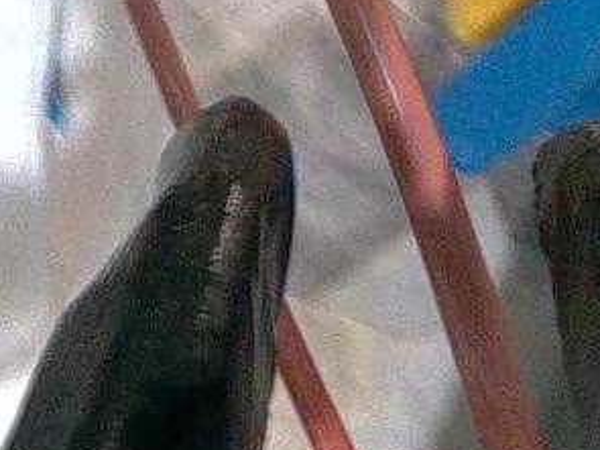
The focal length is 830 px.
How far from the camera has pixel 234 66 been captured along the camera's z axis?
38.95 inches

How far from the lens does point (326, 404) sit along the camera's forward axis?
0.17 m

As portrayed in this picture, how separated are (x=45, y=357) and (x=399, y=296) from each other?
890 millimetres

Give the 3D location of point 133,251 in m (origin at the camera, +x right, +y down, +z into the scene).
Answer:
(-0.014, 0.002, 0.072)

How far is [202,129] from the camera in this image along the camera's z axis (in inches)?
4.03

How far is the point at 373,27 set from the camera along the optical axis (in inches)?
4.09

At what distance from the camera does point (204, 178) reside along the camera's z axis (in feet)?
0.26

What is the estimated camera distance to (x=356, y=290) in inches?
36.59

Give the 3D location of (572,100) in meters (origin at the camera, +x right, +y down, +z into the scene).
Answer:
(0.277, -0.125, 0.814)

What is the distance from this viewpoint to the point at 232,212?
7.5 cm

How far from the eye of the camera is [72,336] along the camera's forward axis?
67 millimetres

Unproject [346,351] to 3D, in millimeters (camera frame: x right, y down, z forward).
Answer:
(52, 133, 899)

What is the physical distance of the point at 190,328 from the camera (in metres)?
0.06

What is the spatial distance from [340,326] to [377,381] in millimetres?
69
